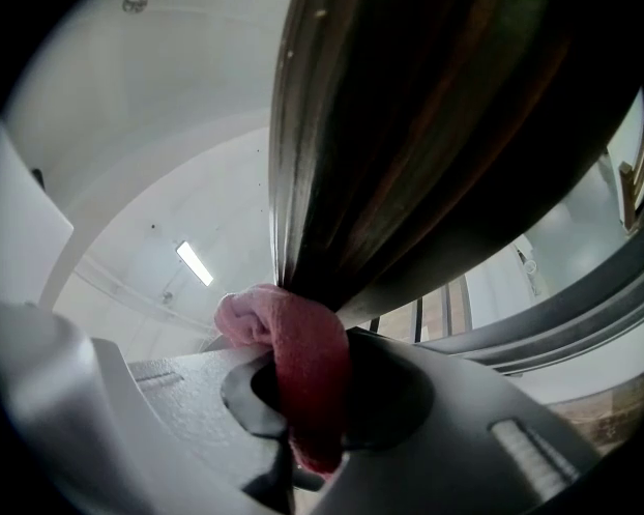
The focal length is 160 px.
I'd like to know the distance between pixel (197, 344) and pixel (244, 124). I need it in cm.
521.3 centimetres.
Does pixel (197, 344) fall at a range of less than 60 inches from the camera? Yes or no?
No.
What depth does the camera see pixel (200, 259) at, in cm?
312.4 centimetres.
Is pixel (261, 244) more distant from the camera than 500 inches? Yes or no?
No.
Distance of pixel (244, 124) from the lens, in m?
1.028 metres.
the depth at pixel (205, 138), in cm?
79.2 centimetres.
